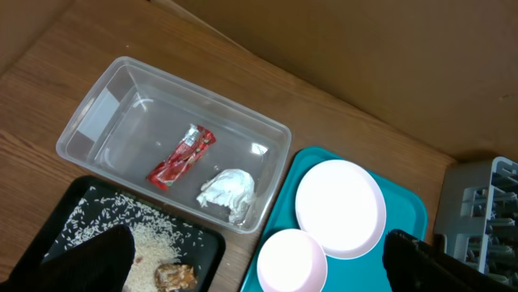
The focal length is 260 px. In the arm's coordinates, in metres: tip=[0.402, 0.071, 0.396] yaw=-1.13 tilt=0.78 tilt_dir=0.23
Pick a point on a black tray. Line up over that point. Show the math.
Black tray: at (202, 246)
Going straight down, the gripper lands at: (212, 231)
Gap right in the picture ~ -0.015 m
Gap up in the picture ~ -0.025 m
Picture right, in the arm's axes = (cos(yaw), sin(yaw)) = (cos(-1.13), sin(-1.13)) = (0.427, -0.904)
Picture up, in the arm's axes = (-sin(yaw), cos(yaw)) = (0.904, 0.427)
Move = gap right * picture right + gap up * picture up = -0.015 * (0.427, -0.904) + (-0.025) * (0.904, 0.427) = (-0.029, 0.003) m
New position = tip + move = (0.402, 0.071) + (-0.029, 0.003) = (0.373, 0.074) m
Length of the move = sqrt((-0.029)**2 + 0.003**2) = 0.029 m
Already lined up (within 0.02 m)? 0.029 >= 0.02, so no
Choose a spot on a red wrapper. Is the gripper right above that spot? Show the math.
Red wrapper: at (198, 139)
Going straight down, the gripper lands at: (212, 231)
Gap right in the picture ~ -0.036 m
Gap up in the picture ~ 0.161 m
Picture right, in the arm's axes = (cos(yaw), sin(yaw)) = (cos(-1.13), sin(-1.13)) = (0.427, -0.904)
Picture up, in the arm's axes = (-sin(yaw), cos(yaw)) = (0.904, 0.427)
Move = gap right * picture right + gap up * picture up = -0.036 * (0.427, -0.904) + 0.161 * (0.904, 0.427) = (0.130, 0.101) m
New position = tip + move = (0.402, 0.071) + (0.130, 0.101) = (0.532, 0.172) m
Length of the move = sqrt(0.130**2 + 0.101**2) = 0.165 m
Lined up (within 0.02 m)? 0.165 >= 0.02, so no
